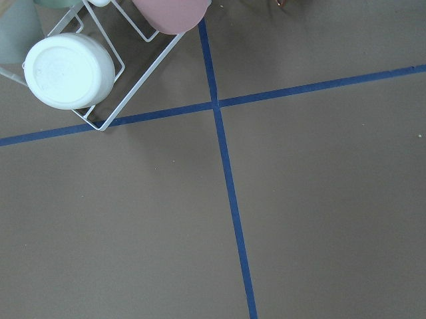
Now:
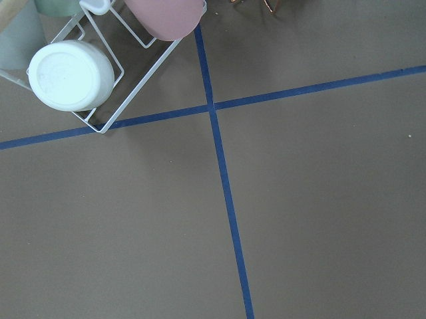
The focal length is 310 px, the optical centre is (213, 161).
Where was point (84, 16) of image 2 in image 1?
[83, 7]
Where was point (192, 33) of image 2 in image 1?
[196, 27]
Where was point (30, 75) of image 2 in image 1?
[26, 70]
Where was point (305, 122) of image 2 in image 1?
[313, 121]
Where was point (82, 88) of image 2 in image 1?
[82, 85]
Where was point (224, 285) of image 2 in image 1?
[228, 288]
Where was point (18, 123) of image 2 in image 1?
[14, 119]
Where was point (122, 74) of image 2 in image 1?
[122, 68]
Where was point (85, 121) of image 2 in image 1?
[84, 118]
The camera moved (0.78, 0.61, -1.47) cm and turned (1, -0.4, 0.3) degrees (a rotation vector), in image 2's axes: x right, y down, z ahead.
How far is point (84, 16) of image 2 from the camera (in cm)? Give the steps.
Same point in image 1: (83, 7)
Lens distortion: small
Without the rotation = (83, 7) rotated by (-1, 0.4, -0.3) degrees = (86, 15)
Disparity in x = 86 − 84 = 2 px, too small to triangulate
Estimated depth ≈ 42.3 cm
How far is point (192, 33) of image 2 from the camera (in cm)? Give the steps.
Same point in image 1: (196, 27)
Lens distortion: small
Without the rotation = (196, 27) rotated by (-1, 0.4, -0.3) degrees = (198, 34)
Disparity in x = 198 − 192 = 6 px, too small to triangulate
Estimated depth ≈ 42.7 cm
